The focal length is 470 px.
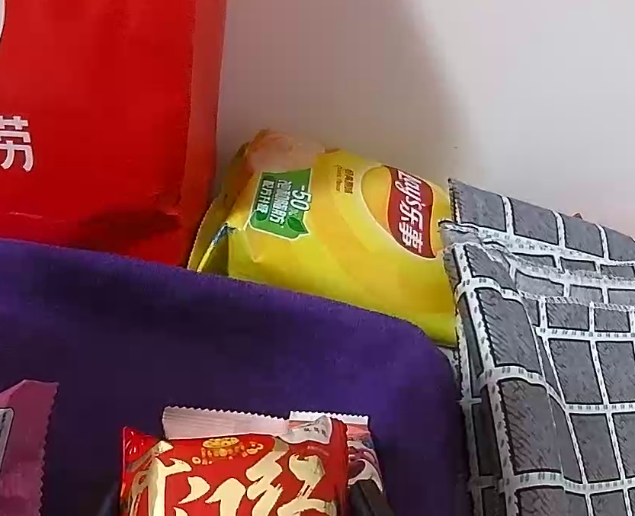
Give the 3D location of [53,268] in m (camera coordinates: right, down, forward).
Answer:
(-0.120, 0.000, 0.192)

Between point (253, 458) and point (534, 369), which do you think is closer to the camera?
point (253, 458)

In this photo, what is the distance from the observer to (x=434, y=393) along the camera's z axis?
0.190 meters

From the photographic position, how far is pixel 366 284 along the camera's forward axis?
0.743 ft

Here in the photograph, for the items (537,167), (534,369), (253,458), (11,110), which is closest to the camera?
(253,458)

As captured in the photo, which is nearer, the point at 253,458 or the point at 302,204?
the point at 253,458

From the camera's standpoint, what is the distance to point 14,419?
0.106m

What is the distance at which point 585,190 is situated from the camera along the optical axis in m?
0.330

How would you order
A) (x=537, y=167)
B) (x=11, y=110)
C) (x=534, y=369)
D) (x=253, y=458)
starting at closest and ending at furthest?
(x=253, y=458) → (x=11, y=110) → (x=534, y=369) → (x=537, y=167)

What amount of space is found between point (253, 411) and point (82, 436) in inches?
2.88

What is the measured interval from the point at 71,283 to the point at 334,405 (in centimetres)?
13.2

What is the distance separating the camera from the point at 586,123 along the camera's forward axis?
0.966 ft

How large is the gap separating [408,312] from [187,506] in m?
0.165

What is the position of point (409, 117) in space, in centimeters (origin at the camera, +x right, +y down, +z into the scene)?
(6.2, -9.4, 29.9)

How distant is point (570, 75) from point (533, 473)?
0.848ft

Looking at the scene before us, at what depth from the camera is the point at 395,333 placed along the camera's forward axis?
0.206 m

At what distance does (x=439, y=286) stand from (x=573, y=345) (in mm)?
87

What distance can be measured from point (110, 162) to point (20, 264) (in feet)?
0.235

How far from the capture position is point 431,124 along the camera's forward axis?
0.302 metres

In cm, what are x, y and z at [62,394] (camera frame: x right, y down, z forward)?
(-10.9, 5.6, 17.4)

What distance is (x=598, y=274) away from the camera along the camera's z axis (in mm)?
253

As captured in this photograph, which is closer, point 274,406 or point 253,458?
point 253,458

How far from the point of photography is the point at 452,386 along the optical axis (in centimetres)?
20.1
